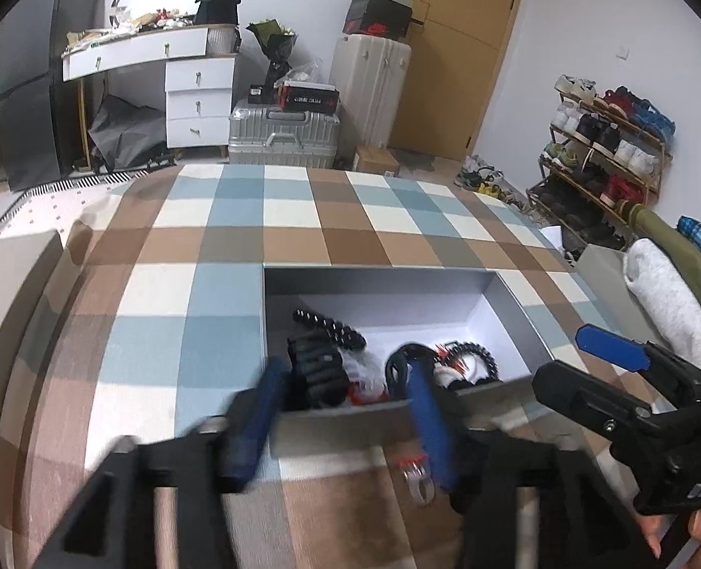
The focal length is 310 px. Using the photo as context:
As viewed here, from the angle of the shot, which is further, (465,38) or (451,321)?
(465,38)

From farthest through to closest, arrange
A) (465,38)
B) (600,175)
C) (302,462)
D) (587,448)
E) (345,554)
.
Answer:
(465,38)
(600,175)
(587,448)
(302,462)
(345,554)

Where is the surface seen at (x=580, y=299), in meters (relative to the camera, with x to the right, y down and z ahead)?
(0.339, 0.021, 0.368)

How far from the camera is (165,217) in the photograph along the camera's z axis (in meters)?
0.305

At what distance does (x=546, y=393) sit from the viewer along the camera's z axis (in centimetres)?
9.9

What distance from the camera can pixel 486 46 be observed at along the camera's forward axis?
160.5 cm

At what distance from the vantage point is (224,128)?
1.317 metres

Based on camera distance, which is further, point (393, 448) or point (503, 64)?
point (503, 64)

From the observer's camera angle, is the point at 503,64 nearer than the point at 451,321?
No

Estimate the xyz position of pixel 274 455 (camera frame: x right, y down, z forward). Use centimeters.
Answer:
(-4.4, 9.9, 15.7)

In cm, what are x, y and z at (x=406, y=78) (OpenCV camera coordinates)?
(38.2, -138.3, 173.6)

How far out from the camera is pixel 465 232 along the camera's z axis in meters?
0.420

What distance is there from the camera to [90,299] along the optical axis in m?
0.202

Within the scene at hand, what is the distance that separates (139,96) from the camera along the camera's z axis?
132.3cm

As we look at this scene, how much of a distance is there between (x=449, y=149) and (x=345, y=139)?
1.143 metres

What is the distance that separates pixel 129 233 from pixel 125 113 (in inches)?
67.12

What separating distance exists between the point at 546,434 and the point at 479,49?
2446 mm

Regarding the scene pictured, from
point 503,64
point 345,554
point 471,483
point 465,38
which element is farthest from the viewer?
point 503,64

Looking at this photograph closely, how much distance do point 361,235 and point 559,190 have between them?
1.632 meters

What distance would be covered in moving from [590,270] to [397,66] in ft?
4.424

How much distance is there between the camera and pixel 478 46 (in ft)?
5.278

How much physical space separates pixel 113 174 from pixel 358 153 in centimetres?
131.6

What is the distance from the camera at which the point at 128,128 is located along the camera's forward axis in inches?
47.01
